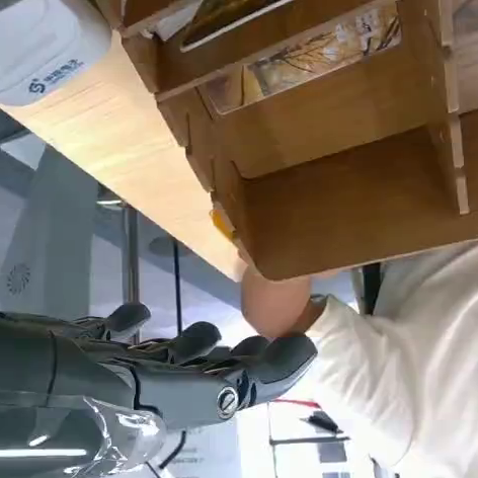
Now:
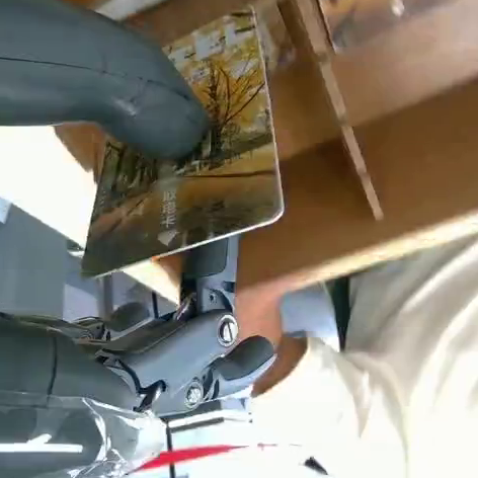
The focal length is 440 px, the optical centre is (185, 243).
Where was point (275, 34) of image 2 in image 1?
[384, 16]
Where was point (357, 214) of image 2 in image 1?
[441, 206]
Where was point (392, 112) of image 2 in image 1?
out of view
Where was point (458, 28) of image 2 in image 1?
out of view
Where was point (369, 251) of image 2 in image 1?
[450, 245]
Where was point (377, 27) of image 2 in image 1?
out of view
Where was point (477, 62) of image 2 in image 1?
out of view
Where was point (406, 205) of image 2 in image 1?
out of view
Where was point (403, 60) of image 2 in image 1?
out of view
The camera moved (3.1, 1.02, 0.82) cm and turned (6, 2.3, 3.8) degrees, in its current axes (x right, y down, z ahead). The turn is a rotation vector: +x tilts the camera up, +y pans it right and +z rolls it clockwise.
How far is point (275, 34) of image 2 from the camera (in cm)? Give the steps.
Same point in image 1: (384, 16)
Lens distortion: small
With the camera's turn undone = (384, 16) rotated by (-6, -2.3, -3.8) degrees = (341, 63)
Disparity in x = 341 - 275 = 66 px
Pixels from centre = 341 - 185 = 156 px
Depth = (focal length * move right - pixels from centre * move ahead) / disparity = (440 * 3.1 - 156 * 0.82) / 66 = (1364 - 127.92) / 66 = 1236.08 / 66 = 18.7 cm
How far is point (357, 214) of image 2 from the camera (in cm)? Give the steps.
Same point in image 1: (441, 206)
Lens distortion: small
With the camera's turn undone = (441, 206) rotated by (-6, -2.3, -3.8) degrees = (415, 237)
Disparity in x = 415 - 357 = 58 px
Pixels from centre = 415 - 185 = 230 px
Depth = (focal length * move right - pixels from centre * move ahead) / disparity = (440 * 3.1 - 230 * 0.82) / 58 = (1364 - 188.6) / 58 = 1175.4 / 58 = 20.3 cm
